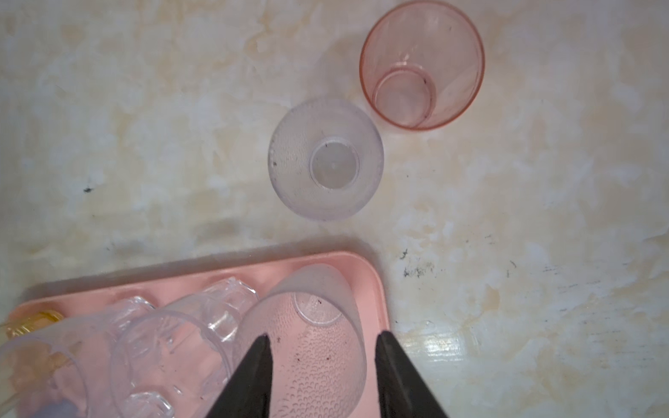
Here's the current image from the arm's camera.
the spot at pixel 569,149 camera depth (cm): 23.9
camera-to-spot at pixel 594,123 distance (cm): 23.5
camera-nearest of the spot at pixel 160,193 and the spot at pixel 88,388: spot at pixel 88,388
